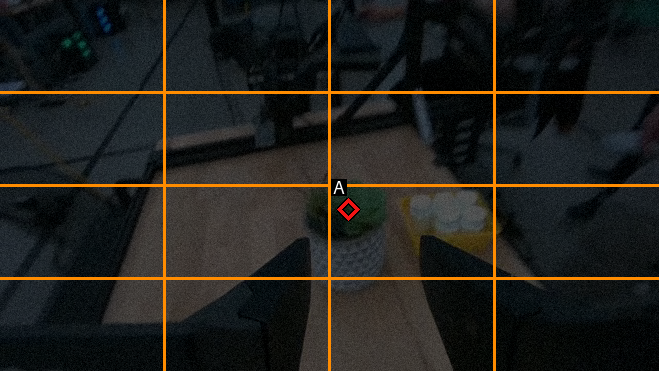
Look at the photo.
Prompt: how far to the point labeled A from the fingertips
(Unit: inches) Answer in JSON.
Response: {"value_in": 14.8}

